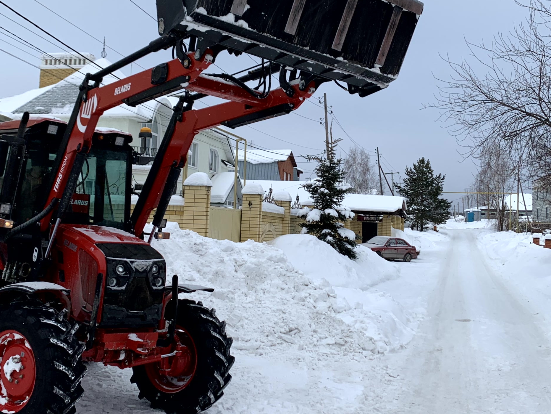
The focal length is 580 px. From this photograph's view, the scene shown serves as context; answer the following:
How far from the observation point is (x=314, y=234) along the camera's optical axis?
21494 mm

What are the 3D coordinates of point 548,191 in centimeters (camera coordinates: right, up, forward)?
(948, 56, 2033)

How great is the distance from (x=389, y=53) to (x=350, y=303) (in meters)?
6.76

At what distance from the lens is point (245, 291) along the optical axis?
10378 millimetres

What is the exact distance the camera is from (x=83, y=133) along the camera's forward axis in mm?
5212

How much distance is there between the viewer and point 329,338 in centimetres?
908

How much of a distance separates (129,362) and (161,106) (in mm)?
20622

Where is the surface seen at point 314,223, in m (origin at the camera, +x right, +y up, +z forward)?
(1.43, -0.60, 21.58)

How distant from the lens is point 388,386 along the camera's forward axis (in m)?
7.20

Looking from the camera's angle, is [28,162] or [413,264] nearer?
[28,162]

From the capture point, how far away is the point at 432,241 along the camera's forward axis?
52083 millimetres

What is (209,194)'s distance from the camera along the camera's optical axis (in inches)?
661

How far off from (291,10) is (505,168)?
10423 millimetres

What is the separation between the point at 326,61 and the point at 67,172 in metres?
2.54

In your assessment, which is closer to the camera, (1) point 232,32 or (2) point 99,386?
(1) point 232,32

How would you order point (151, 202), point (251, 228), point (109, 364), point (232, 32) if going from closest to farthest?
point (232, 32)
point (109, 364)
point (151, 202)
point (251, 228)

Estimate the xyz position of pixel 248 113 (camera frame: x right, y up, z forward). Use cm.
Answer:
(-25, 87, 535)

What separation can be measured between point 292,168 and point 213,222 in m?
43.5

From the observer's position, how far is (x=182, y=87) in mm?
4659

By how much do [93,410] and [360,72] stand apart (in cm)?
388

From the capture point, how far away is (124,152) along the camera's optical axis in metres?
6.28

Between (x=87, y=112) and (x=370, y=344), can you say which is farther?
(x=370, y=344)

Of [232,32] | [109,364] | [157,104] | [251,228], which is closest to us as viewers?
[232,32]
